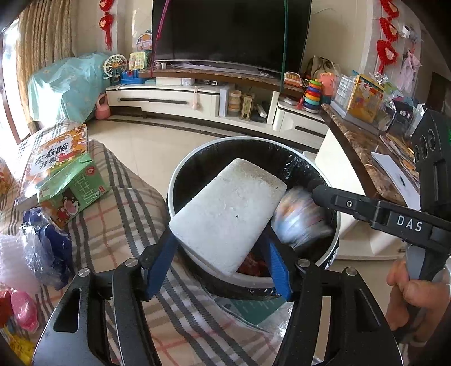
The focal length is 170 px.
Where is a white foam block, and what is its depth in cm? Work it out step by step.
Position in the image: (220, 225)
Edges: (199, 192), (260, 234)
Apparent span = sqrt((260 - 199)^2 + (234 - 192)^2) = 74 px
Actual span ≈ 4.7 cm
Distance = focal length * actual span / apparent span = 170 * 4.7 / 74 = 10.8 cm
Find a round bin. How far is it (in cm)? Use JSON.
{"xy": [204, 163], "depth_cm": 23.5}
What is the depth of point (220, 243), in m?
0.09
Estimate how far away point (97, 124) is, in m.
1.35
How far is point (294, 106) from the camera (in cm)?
101.1
